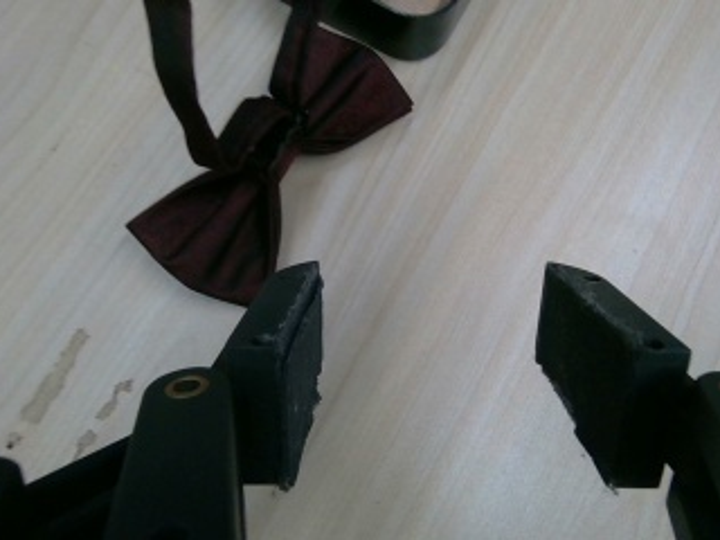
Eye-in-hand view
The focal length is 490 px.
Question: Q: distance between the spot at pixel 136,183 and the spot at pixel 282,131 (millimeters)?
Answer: ~72 millimeters

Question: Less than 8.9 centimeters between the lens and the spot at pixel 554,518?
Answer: no

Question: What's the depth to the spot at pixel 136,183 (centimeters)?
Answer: ~20.6 centimeters

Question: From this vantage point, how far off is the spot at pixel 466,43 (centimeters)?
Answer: ~21.5 centimeters

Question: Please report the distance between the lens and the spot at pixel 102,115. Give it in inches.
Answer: ~8.3 inches

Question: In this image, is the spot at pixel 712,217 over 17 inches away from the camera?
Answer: no

